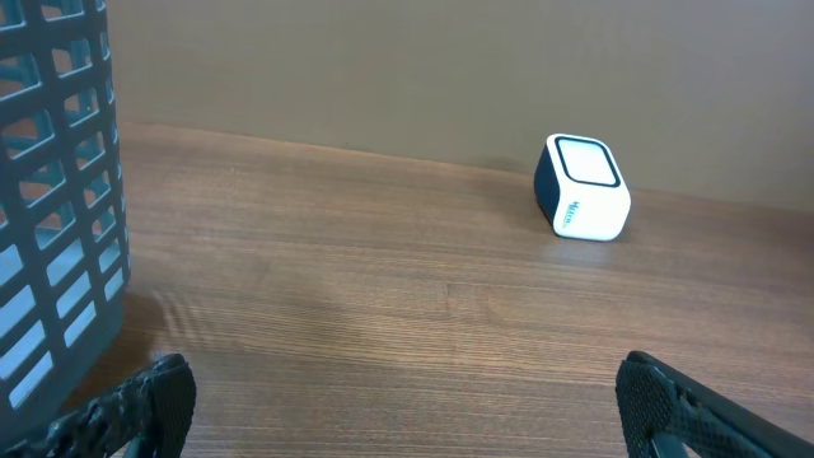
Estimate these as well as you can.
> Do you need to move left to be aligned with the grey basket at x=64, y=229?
Yes.
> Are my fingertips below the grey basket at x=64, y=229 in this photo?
Yes.
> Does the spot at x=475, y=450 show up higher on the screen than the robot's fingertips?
No.
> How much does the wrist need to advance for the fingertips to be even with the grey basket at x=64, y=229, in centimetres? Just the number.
10.8
